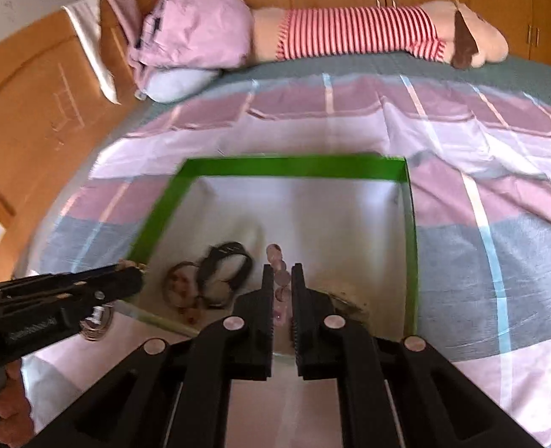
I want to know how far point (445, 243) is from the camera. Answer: roughly 24.4 centimeters
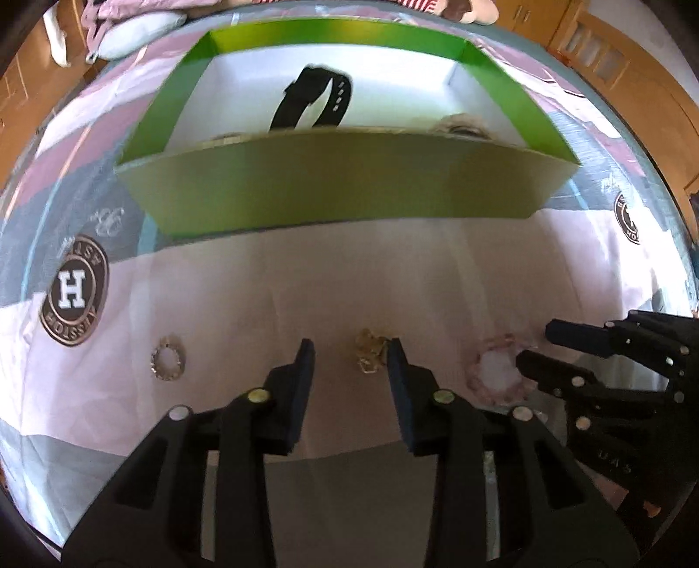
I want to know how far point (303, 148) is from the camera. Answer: roughly 10.1 centimeters
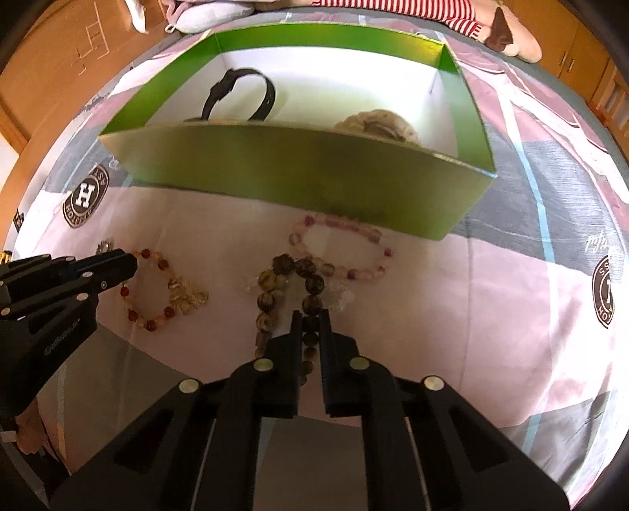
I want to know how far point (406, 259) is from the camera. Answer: roughly 14.5 centimeters
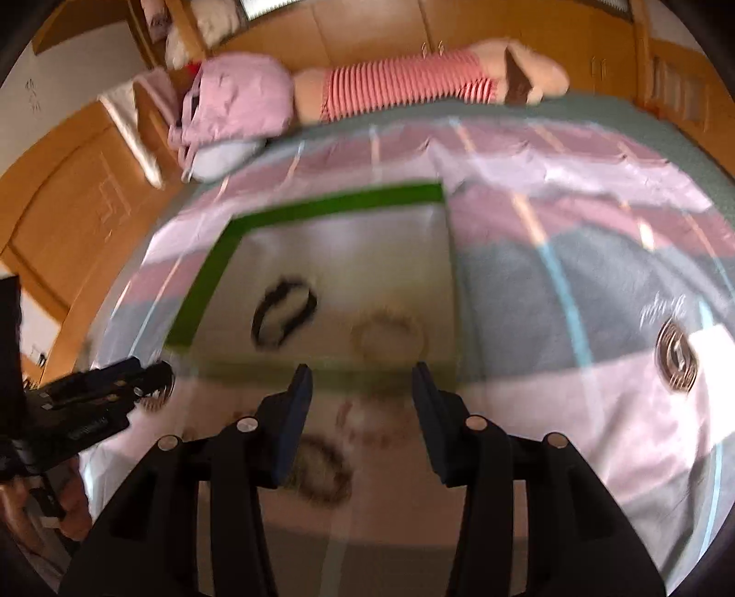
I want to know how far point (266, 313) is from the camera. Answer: roughly 31.7 centimeters
